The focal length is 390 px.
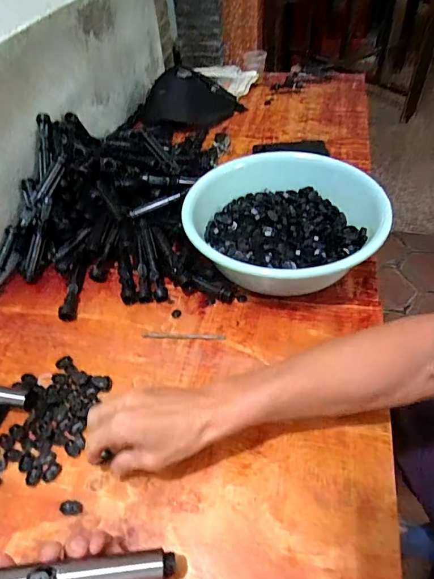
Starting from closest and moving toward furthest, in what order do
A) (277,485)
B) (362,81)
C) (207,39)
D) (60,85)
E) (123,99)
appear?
(277,485)
(60,85)
(123,99)
(362,81)
(207,39)

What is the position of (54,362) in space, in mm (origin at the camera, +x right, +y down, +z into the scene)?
(-224, 100, 543)

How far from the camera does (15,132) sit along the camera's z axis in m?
0.649

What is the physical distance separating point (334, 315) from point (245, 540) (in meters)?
0.308

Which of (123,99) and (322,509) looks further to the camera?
(123,99)

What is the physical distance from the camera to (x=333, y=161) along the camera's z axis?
643 mm

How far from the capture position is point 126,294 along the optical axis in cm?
59.8

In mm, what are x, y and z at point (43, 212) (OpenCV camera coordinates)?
(-289, -129, 658)

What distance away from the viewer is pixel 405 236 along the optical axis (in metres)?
1.575

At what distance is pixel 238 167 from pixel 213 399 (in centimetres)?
43.6

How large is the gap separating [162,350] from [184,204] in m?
0.235

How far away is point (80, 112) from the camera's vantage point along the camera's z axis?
836mm

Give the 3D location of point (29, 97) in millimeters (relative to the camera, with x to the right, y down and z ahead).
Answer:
(-319, -327, 672)

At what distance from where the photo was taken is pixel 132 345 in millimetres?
553

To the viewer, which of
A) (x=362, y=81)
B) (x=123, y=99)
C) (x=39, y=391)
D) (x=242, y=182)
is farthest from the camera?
(x=362, y=81)

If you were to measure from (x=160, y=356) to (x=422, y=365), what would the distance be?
12.45 inches

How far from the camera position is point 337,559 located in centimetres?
36.9

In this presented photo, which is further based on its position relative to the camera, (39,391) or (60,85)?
(60,85)

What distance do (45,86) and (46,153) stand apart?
0.136 meters

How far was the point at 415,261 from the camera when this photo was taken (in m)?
1.555

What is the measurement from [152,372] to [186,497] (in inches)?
6.26

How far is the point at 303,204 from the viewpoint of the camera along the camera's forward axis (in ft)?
2.207

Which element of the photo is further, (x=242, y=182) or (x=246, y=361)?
(x=242, y=182)
